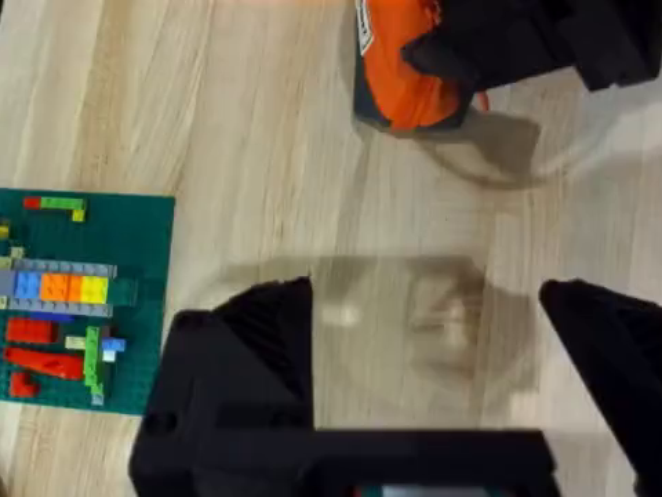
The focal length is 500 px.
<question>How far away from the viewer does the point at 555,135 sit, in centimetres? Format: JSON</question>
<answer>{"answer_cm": 35.5}</answer>
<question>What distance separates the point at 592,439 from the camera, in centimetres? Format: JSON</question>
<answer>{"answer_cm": 33.2}</answer>
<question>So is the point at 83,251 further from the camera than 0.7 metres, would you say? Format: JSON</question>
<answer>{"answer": false}</answer>
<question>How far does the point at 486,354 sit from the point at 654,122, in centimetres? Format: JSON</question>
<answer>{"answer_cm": 19.5}</answer>
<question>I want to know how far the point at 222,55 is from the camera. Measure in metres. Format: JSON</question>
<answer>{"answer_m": 0.383}</answer>
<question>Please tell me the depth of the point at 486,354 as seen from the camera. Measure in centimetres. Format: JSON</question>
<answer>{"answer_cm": 34.4}</answer>
